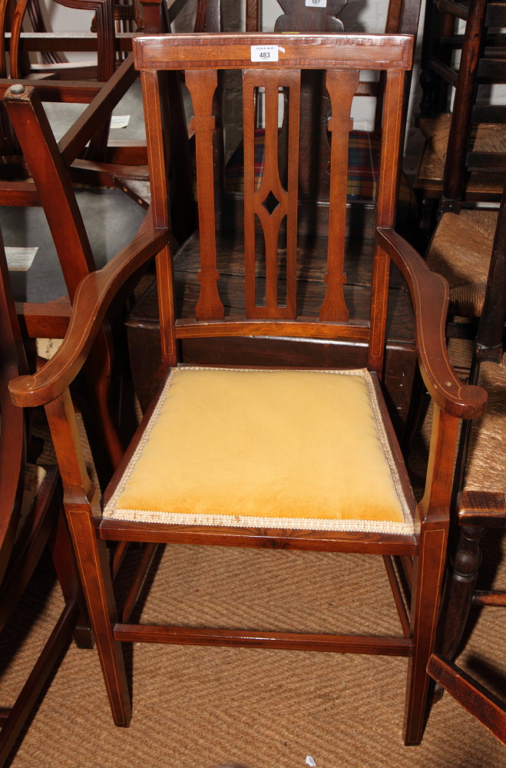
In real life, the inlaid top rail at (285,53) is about 0.4 m long.
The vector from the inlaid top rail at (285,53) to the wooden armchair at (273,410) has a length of 0.5 m.
